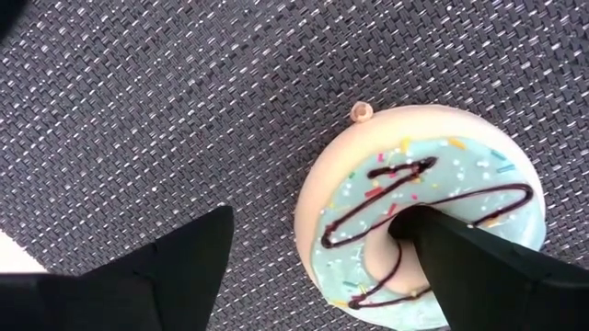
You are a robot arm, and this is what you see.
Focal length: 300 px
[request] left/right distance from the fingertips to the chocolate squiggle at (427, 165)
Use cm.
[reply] 2.8 centimetres right.
